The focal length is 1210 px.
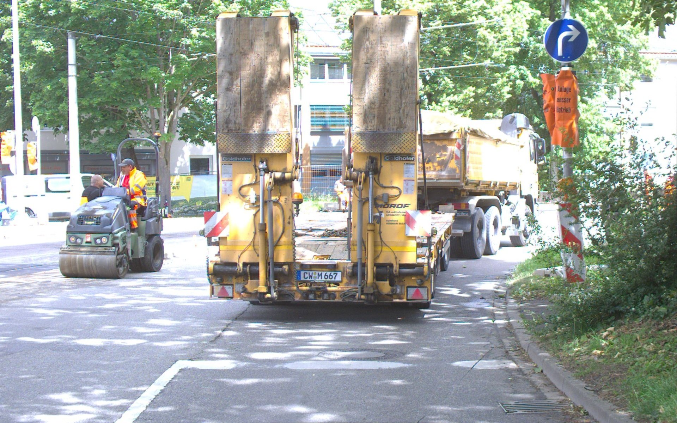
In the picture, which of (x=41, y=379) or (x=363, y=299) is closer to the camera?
(x=41, y=379)

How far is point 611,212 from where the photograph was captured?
33.8ft

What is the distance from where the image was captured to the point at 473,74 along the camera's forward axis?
55717 mm

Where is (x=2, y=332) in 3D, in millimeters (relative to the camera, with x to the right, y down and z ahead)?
(-3542, 1318, 12806)

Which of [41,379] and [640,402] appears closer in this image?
[640,402]

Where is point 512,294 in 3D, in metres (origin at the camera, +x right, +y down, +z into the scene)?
(2.57, 1.28, 17.67)

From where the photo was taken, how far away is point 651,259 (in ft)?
33.2

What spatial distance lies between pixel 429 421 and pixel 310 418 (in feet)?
2.66

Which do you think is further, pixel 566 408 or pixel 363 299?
pixel 363 299

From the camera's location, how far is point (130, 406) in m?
8.62

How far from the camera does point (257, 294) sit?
13.3 metres

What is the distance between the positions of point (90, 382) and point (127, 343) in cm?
246

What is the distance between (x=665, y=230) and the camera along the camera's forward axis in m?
10.0

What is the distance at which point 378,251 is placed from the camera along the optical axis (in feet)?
42.8

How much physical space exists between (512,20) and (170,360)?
156ft

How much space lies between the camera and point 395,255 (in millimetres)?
13084

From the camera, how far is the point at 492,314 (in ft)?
49.2

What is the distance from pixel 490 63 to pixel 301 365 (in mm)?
45752

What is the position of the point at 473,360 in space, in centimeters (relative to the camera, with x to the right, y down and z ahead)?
(125, 138, 1101)

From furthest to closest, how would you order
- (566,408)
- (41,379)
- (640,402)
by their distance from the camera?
(41,379) > (566,408) > (640,402)

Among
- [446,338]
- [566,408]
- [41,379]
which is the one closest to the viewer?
[566,408]

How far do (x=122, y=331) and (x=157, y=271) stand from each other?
27.0 feet

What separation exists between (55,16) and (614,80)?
28504 millimetres
